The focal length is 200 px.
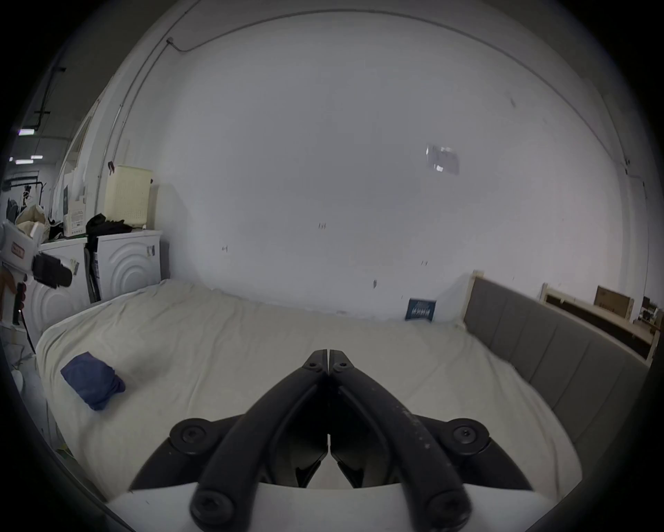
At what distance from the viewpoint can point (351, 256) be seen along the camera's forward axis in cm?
110.2

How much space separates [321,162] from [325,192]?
0.18 m

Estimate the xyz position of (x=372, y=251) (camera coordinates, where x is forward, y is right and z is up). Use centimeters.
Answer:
(108.6, 22.7, 8.2)

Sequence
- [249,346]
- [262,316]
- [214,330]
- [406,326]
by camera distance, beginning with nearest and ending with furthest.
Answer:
[249,346] < [214,330] < [262,316] < [406,326]

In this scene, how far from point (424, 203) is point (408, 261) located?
1.152ft

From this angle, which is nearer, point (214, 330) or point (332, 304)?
point (214, 330)

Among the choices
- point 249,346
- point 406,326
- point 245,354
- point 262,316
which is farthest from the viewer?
point 406,326

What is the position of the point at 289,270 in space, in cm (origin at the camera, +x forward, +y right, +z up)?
(115.5, -25.6, -2.3)

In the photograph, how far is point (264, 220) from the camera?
1129mm

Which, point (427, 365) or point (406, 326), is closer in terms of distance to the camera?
point (427, 365)

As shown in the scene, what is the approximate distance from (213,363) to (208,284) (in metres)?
0.93

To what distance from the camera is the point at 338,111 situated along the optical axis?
96.9 centimetres

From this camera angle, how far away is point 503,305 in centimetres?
64.7

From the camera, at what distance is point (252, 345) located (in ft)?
2.11

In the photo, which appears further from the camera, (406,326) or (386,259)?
(386,259)

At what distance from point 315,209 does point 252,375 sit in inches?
35.03

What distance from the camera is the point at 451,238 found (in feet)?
3.34

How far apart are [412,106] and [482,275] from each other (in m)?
1.13

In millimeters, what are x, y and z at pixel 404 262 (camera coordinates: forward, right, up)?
(1075, 411, 22)

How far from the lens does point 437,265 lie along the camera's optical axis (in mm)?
1053

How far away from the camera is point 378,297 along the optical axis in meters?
1.12

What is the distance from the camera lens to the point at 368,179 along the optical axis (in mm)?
1026

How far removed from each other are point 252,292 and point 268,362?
72.0 cm
